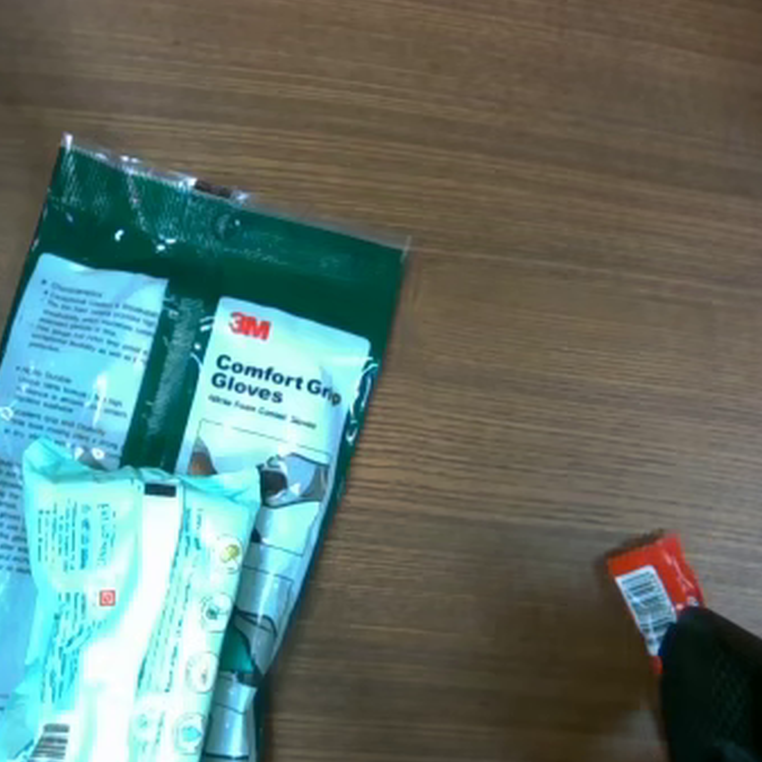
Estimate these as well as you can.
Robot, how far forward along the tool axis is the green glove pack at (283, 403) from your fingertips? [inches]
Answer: ~6.7in
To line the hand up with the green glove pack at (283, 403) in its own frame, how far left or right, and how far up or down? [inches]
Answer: right by 0.1in, down by 1.9in
